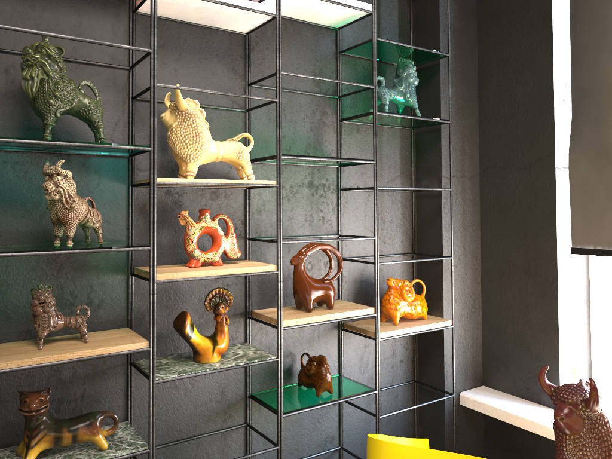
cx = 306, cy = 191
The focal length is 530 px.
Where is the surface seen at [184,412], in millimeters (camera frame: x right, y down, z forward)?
(-483, 882, 2111)

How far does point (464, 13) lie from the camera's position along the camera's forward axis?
2.85 m

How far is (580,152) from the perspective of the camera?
7.91 ft

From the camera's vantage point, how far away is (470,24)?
9.43 feet

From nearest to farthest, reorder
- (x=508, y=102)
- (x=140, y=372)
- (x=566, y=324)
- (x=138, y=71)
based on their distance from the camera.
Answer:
(x=140, y=372) < (x=138, y=71) < (x=566, y=324) < (x=508, y=102)

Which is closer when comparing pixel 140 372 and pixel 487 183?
pixel 140 372

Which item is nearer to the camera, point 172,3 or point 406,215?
point 172,3

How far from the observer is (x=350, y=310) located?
7.47 ft

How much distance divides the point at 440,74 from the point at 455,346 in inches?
55.5

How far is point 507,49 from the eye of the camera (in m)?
2.74

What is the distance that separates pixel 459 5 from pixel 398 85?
637 mm

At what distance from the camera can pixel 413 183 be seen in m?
2.84

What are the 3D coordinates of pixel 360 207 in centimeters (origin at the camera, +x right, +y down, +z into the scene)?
(27, 8, 264)

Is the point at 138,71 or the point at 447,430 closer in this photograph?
the point at 138,71

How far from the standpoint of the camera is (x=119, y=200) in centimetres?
199

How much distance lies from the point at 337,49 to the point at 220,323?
141 cm

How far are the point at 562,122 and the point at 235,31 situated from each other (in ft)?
5.27

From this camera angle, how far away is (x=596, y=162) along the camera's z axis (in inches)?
92.4

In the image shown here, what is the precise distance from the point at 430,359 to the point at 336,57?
1620mm

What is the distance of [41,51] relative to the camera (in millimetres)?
1661

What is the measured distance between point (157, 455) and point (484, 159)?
2.10 m

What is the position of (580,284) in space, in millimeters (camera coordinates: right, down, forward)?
(1347, 457, 2599)

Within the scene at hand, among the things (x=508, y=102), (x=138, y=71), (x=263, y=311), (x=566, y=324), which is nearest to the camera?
(x=138, y=71)
